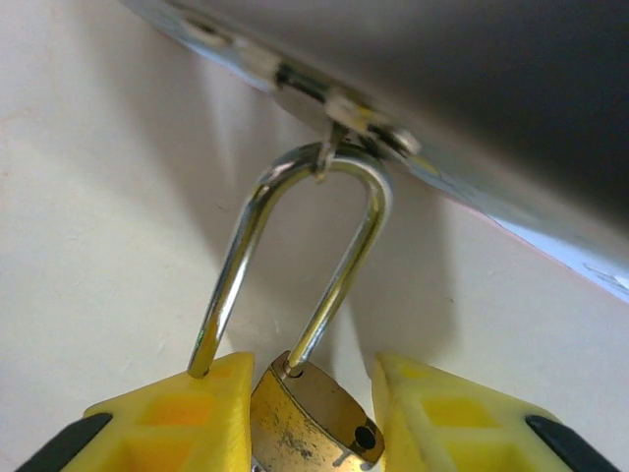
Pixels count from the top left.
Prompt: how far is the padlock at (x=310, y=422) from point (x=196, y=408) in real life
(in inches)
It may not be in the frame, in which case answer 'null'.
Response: 1 inch

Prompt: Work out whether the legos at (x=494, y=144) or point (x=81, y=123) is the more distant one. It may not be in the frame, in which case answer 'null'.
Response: null

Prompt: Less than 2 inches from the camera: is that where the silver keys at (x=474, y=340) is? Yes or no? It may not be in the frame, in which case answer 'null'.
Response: null

